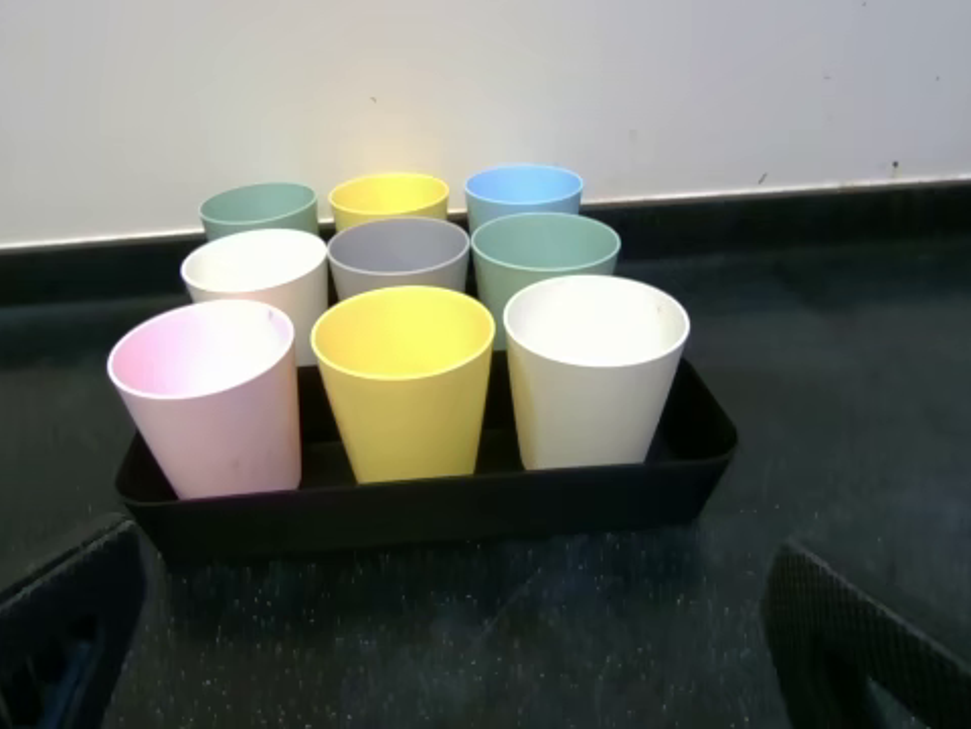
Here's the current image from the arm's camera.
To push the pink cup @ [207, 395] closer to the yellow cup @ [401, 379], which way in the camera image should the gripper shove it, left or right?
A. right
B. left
A
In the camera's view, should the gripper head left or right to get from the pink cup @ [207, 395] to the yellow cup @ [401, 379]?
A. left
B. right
B
